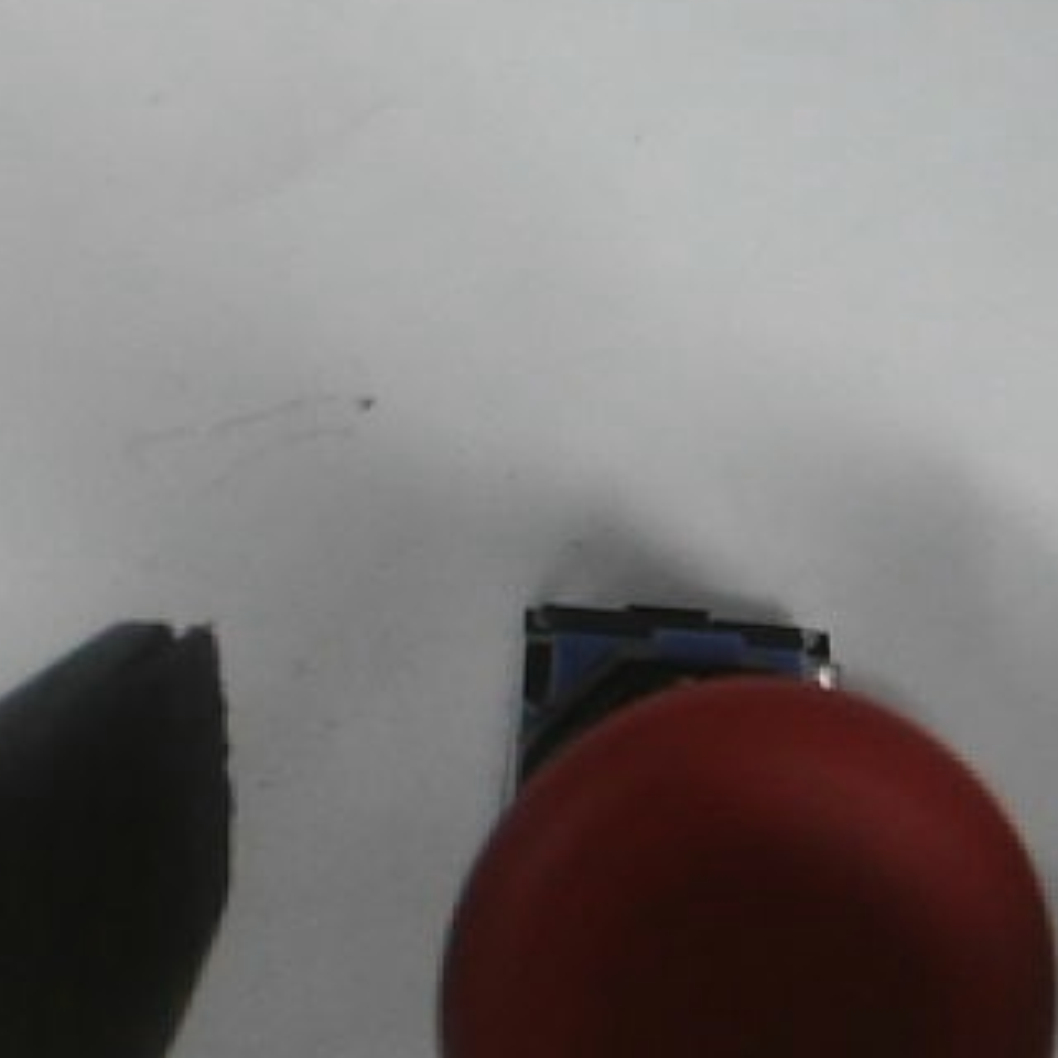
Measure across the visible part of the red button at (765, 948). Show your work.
Actual span ≈ 3.8 cm
Edges: (451, 948), (1053, 948)
Apparent span = 1053 - 451 = 602 px
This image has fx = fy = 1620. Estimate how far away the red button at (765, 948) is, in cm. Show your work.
Depth = focal length * actual span / apparent span = 1620 * 3.8 / 602 = 10.2 cm
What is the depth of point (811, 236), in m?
0.182
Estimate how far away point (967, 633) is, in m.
0.180
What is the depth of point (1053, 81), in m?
0.188
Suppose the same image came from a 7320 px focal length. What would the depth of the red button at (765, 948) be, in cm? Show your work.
Depth = focal length * actual span / apparent span = 7320 * 3.8 / 602 = 46.2 cm
